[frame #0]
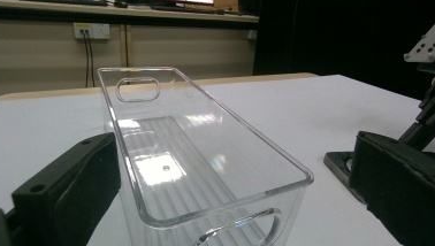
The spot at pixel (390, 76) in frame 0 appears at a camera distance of 1.20 m.
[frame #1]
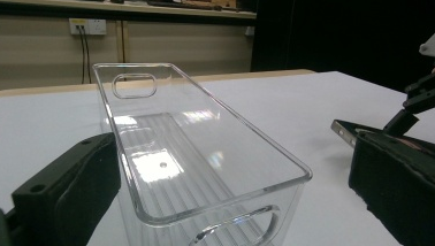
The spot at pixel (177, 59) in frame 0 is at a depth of 1.68 m.
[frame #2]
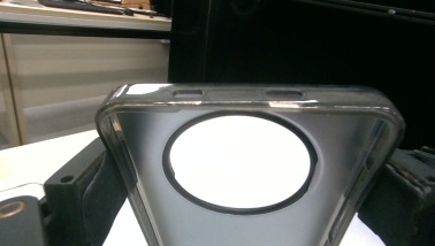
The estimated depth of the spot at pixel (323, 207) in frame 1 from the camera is 0.23 m.
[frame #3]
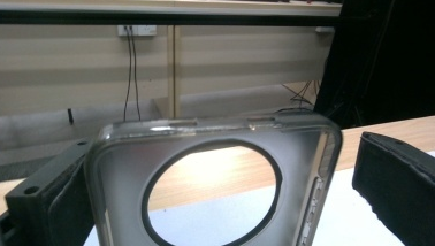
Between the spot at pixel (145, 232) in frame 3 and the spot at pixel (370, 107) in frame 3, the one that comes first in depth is the spot at pixel (145, 232) in frame 3.
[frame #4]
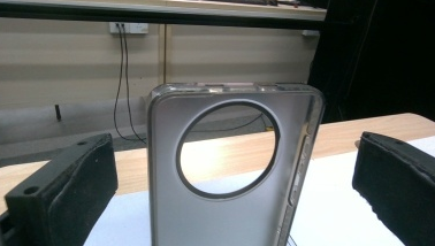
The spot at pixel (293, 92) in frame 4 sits 0.11 m from the camera.
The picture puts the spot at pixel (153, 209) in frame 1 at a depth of 0.20 m.
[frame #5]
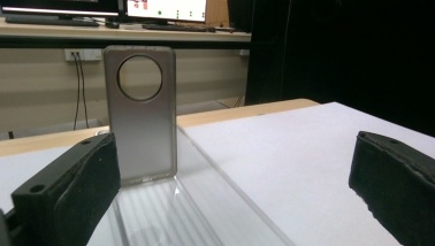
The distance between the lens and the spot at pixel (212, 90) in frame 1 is 0.48 m.
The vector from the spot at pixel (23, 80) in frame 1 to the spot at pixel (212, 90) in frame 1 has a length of 1.23 m.
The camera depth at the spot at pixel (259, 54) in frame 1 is 1.56 m.
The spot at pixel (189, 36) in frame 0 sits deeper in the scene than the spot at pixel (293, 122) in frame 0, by 1.27 m.
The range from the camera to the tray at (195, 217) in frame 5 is 0.27 m.
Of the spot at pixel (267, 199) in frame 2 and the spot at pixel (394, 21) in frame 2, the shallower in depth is the spot at pixel (267, 199) in frame 2.
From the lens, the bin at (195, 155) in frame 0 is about 0.28 m away.
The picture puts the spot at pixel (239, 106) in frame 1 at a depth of 0.42 m.
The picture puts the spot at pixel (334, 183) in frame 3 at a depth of 0.30 m.
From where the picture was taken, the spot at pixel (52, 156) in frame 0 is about 0.26 m away.
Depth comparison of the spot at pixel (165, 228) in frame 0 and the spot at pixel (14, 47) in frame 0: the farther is the spot at pixel (14, 47) in frame 0.
